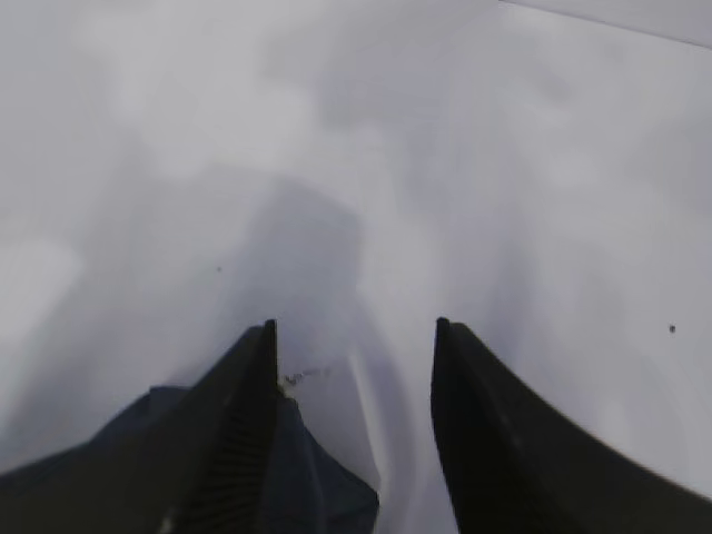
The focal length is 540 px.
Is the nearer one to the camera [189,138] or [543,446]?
[543,446]

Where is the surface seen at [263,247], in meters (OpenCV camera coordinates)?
(-0.052, 0.000, 0.301)

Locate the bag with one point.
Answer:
(324, 490)

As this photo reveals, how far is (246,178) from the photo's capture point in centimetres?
31.1

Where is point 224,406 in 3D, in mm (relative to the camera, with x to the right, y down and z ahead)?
(-21, 25, 84)

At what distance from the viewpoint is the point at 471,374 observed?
0.307ft

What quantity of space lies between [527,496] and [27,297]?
0.998ft

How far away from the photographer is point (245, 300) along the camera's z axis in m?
0.294

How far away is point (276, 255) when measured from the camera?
0.985 feet

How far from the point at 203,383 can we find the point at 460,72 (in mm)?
279

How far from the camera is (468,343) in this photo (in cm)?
10.6

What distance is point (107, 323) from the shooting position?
29.2 cm

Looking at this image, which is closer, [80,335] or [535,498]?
[535,498]

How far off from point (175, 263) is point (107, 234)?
0.042 m

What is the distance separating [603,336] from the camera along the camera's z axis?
0.951 feet

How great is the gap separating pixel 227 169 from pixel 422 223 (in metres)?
0.115

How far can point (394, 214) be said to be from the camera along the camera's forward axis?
30.5 centimetres
